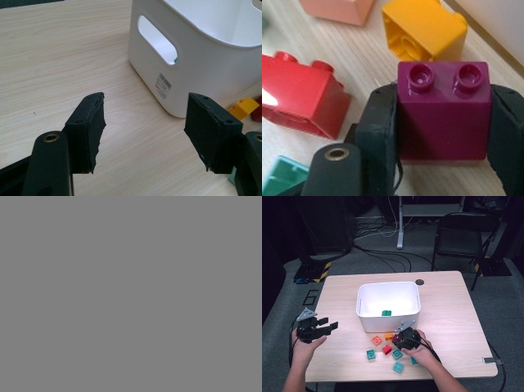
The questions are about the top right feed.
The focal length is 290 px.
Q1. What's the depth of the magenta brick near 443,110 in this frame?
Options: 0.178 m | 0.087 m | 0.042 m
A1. 0.087 m

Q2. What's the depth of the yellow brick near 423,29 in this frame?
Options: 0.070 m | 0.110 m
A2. 0.110 m

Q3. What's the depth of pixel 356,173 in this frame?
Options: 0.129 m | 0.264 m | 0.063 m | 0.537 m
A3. 0.063 m

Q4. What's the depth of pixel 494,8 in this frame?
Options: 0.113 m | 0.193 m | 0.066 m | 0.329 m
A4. 0.113 m

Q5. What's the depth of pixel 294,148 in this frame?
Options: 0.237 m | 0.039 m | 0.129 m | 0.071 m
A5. 0.129 m

